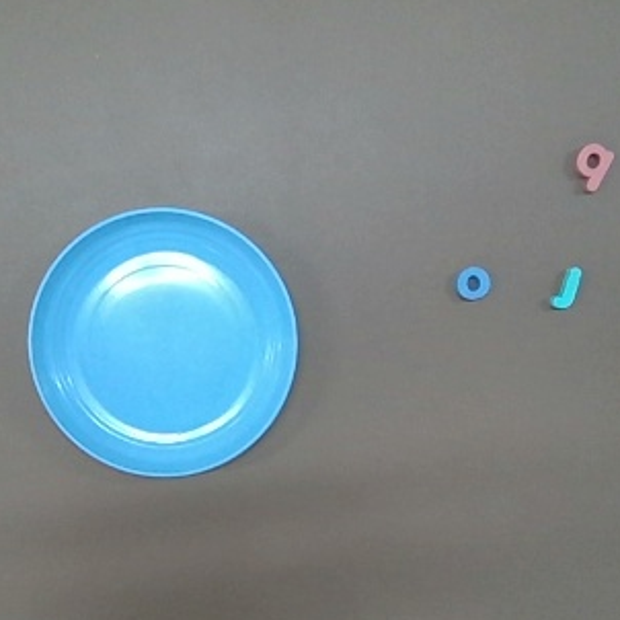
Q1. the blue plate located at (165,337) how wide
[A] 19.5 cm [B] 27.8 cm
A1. A

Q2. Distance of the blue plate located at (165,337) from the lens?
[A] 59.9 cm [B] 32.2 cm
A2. A

